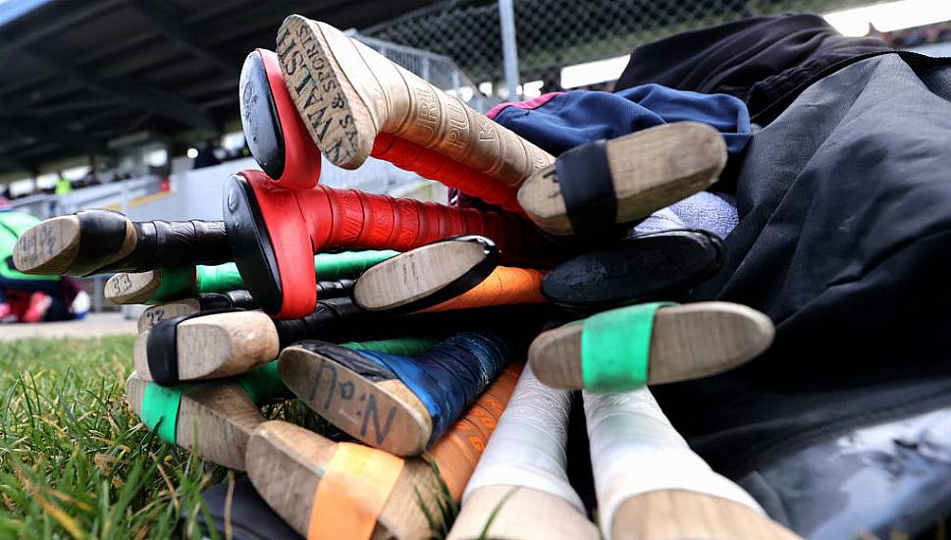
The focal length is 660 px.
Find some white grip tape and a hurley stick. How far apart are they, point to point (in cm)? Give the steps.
White grip tape: pixel (529, 443), depth ≈ 19.4 cm
Hurley stick: pixel (344, 224), depth ≈ 24.6 cm
Difference in the image plane ≈ 9.3 cm
Depth difference = 24.6 - 19.4 = 5.2 cm
Distance = √(difference in the image plane² + depth difference²) = √(9.3² + 5.2²) = 10.7 cm
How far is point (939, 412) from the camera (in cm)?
15.9
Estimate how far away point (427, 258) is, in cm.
21.5
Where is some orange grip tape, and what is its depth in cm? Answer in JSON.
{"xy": [473, 432], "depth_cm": 21.7}
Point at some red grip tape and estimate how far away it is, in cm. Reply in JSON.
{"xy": [445, 171], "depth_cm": 26.1}
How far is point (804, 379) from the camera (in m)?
0.193
